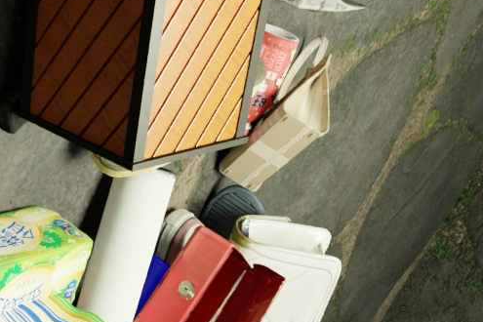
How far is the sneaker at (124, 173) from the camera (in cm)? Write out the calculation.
Edges: (95, 165), (269, 74)
Physical size across the line of sight: about 21.0 cm
Size in pixels = sqrt((269 - 95)^2 + (165 - 74)^2) = 196 px
Focal length: about 900 px
Depth = focal length * physical size / size in pixels = 900 * 21.0 / 196 = 96.4 cm
